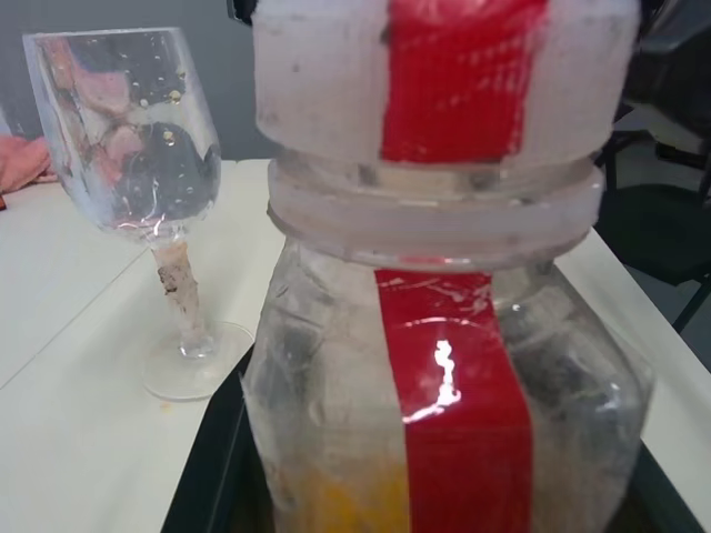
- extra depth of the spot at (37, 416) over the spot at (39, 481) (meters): 0.03
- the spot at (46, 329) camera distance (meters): 0.30
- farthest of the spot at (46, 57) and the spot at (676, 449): spot at (676, 449)
